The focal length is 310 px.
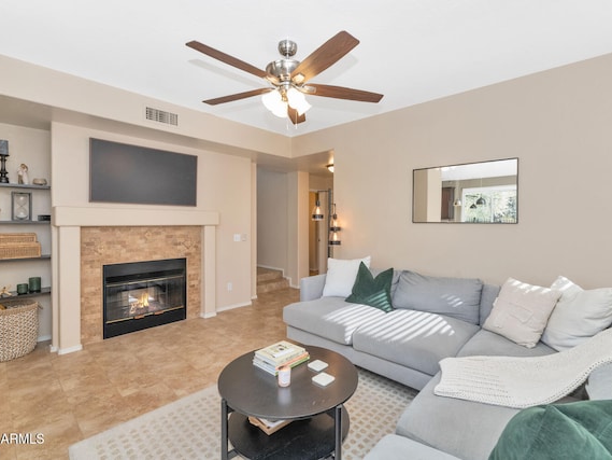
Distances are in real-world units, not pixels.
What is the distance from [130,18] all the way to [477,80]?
115 inches

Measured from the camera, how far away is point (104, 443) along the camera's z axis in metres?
1.95

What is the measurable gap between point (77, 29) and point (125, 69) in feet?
1.93

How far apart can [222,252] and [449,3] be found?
4010 millimetres

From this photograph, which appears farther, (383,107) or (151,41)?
(383,107)

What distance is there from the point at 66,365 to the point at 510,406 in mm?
3636

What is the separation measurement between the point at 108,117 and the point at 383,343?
337 cm

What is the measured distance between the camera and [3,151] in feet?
10.7

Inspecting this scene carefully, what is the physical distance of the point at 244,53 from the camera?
2.49m

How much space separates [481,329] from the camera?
2.63m

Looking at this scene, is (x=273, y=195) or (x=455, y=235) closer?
(x=455, y=235)

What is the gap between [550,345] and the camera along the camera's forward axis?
6.98ft

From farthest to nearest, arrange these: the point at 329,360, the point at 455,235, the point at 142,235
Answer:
the point at 142,235, the point at 455,235, the point at 329,360

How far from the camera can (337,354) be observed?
7.19ft

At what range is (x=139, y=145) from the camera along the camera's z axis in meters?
3.84

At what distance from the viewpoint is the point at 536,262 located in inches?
110

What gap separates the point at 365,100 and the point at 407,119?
5.09 feet

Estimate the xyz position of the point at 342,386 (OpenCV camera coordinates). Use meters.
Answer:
(0.21, 0.88, 1.77)

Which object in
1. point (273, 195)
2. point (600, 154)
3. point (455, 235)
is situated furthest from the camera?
point (273, 195)

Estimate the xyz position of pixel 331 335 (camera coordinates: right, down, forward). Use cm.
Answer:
(24, 96, 284)

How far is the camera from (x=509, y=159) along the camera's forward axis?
2.92 metres

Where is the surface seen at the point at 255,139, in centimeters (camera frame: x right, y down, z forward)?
(-71, -128, 446)
